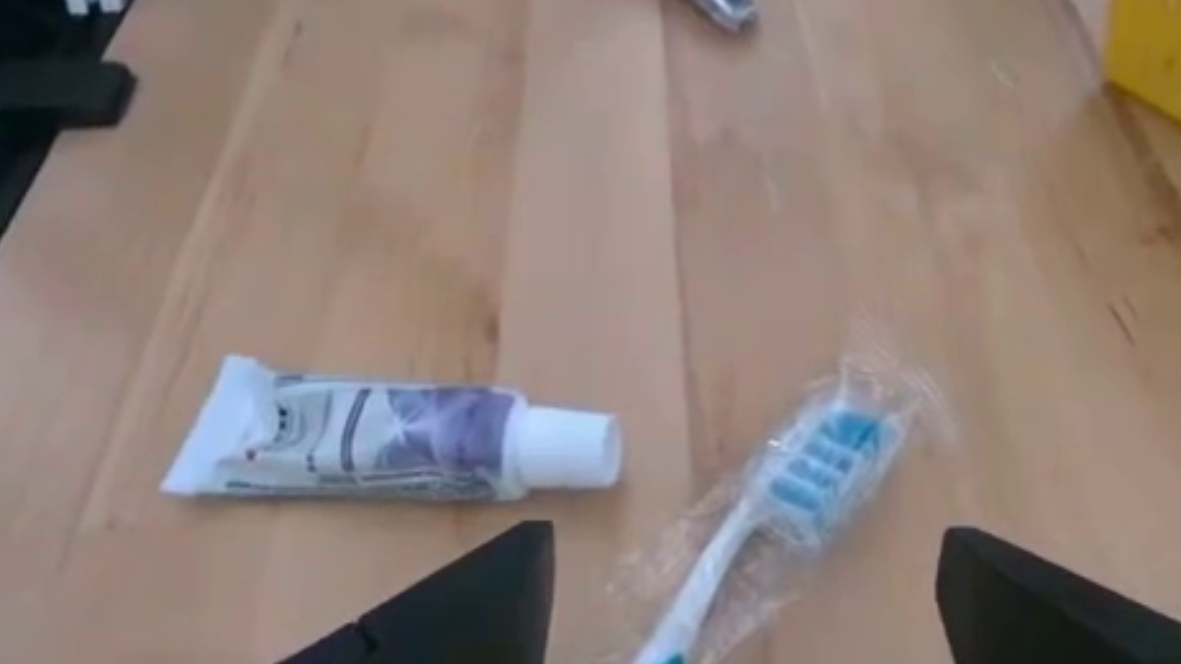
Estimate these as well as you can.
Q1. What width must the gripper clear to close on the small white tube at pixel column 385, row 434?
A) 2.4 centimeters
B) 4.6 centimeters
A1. A

